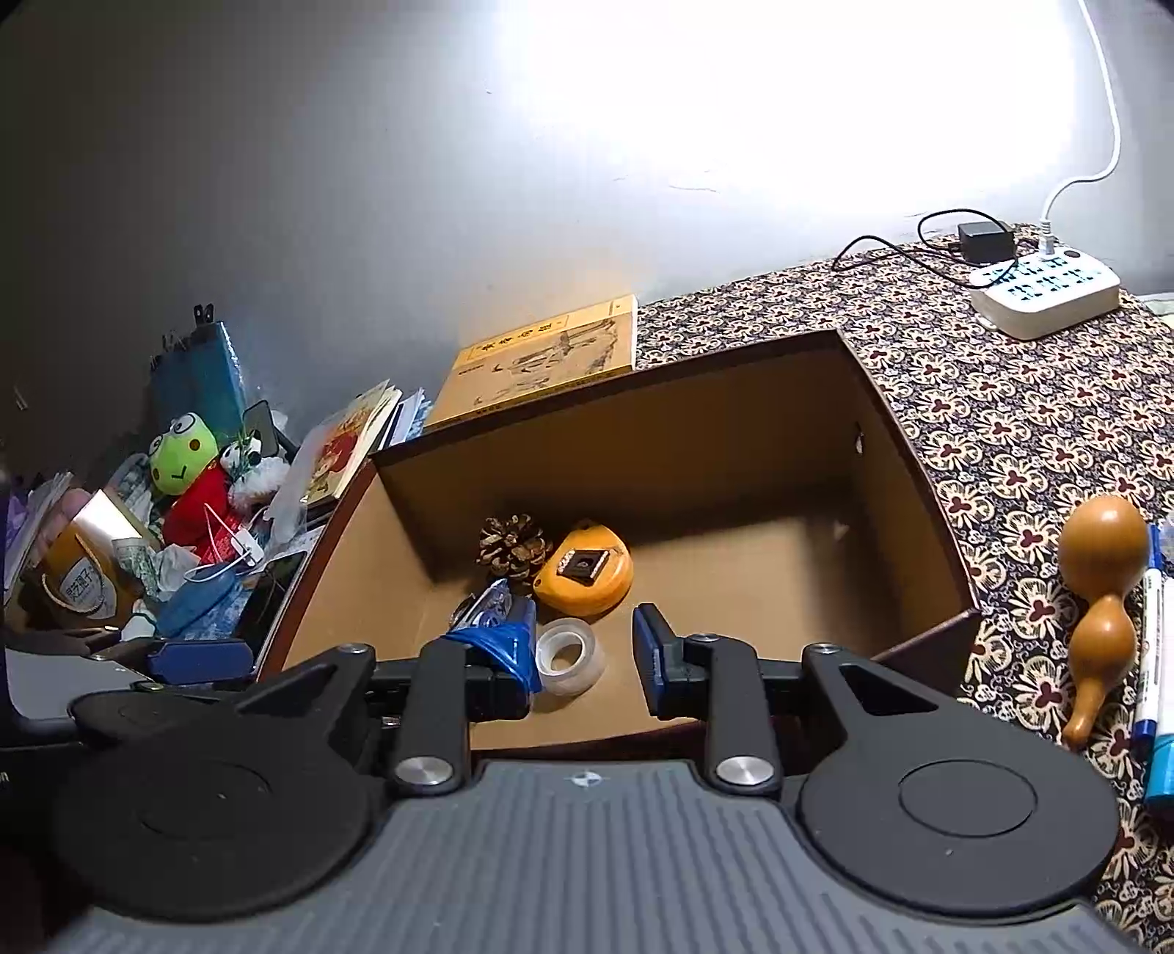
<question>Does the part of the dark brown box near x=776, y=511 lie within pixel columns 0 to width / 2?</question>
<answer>No</answer>
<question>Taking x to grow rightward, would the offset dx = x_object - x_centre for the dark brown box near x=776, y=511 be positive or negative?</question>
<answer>Positive</answer>
